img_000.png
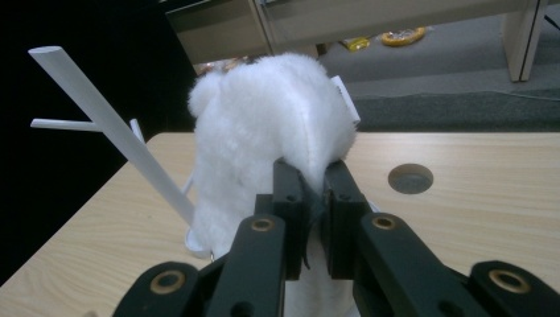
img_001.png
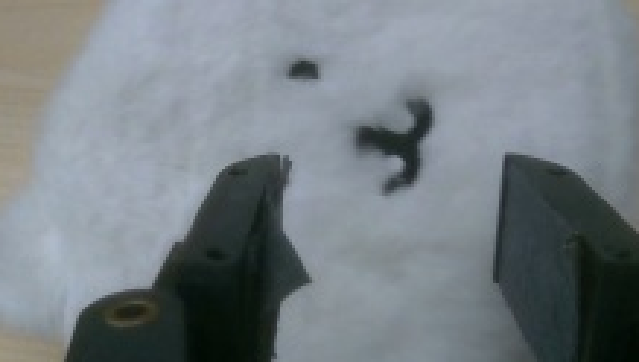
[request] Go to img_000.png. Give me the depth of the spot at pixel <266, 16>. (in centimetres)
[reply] Approx. 155.0 cm.
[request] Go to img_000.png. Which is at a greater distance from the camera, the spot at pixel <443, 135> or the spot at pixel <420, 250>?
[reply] The spot at pixel <443, 135>.
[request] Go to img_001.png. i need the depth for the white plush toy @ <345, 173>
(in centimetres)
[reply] Approx. 14.6 cm.
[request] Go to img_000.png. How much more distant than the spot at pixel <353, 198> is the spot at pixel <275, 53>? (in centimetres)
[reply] Approx. 159.3 cm.
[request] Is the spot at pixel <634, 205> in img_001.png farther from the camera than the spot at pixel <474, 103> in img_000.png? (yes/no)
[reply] No.
